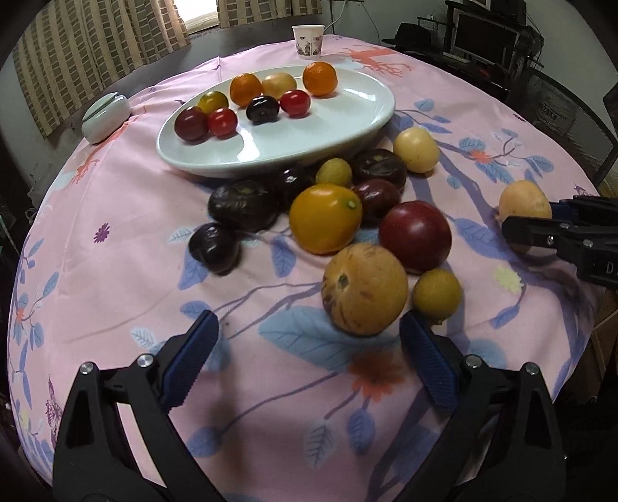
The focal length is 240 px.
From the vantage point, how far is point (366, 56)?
0.365 m

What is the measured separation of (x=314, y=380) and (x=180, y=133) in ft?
0.812

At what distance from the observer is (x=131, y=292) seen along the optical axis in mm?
134

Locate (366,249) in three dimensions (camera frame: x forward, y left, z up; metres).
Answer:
(0.102, -0.025, -0.002)

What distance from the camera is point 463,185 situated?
0.535ft

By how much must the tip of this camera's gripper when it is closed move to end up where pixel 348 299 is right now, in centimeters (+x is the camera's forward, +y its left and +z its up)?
(-3.7, -1.6, 1.3)

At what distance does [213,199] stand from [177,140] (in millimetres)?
142

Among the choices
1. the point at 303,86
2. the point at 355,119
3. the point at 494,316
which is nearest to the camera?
the point at 494,316

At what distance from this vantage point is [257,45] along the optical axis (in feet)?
2.734

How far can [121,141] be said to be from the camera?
295 mm

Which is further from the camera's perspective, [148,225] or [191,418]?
[148,225]

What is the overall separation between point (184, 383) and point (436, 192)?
0.643 feet

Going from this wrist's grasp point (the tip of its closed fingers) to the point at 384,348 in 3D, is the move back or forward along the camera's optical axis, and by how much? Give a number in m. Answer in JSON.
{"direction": "back", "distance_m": 0.028}

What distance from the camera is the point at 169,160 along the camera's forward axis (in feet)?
0.527

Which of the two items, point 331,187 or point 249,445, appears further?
point 331,187

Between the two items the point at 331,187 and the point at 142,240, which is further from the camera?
the point at 142,240

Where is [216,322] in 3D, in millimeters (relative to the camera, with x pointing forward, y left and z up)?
(108, 46, -38)

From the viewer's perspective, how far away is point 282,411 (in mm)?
87

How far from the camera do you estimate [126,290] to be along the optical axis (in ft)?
0.445

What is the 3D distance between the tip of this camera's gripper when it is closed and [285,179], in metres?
0.077

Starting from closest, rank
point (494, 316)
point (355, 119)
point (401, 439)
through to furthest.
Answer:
point (401, 439) < point (494, 316) < point (355, 119)

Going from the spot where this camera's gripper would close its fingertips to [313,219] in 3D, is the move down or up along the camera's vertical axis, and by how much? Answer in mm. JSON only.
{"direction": "up", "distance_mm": 48}

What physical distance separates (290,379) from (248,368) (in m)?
0.022

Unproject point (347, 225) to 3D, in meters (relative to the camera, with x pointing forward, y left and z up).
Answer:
(0.114, -0.019, 0.010)

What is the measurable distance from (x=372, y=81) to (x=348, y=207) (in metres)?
0.217

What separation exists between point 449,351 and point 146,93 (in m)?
0.827

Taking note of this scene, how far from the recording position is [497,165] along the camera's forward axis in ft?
0.560
